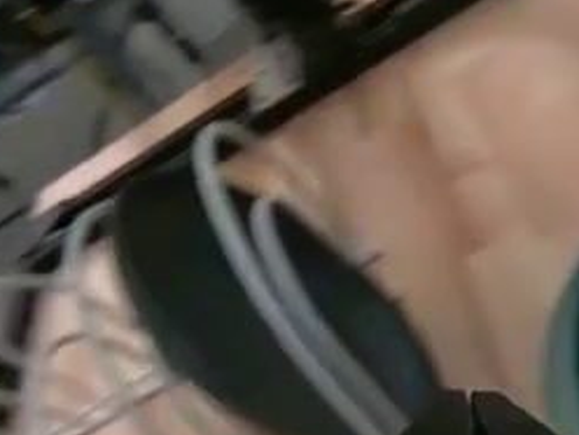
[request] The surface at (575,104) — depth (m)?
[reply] 0.501 meters
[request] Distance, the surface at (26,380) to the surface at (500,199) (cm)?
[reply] 43.7 centimeters
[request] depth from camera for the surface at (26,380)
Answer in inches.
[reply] 26.6 inches
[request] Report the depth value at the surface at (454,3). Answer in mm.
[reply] 670 millimeters
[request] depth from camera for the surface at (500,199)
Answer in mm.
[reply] 483 millimeters
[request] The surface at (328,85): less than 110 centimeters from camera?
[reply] Yes
